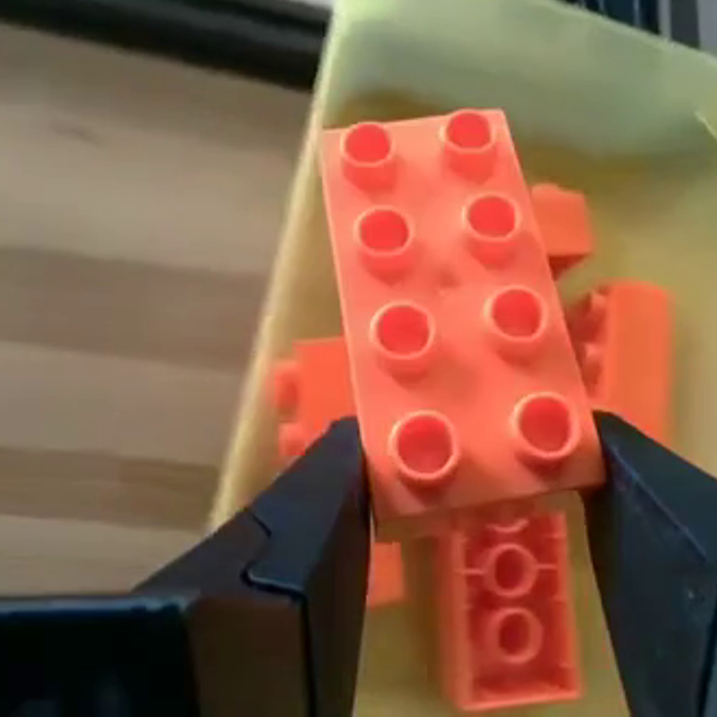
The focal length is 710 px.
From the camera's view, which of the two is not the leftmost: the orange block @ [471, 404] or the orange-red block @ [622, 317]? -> The orange-red block
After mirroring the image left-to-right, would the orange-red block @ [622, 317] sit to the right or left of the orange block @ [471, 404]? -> Left
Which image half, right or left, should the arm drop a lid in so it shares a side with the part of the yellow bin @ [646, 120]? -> Right
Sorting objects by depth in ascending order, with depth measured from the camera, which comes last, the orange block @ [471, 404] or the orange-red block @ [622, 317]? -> The orange-red block
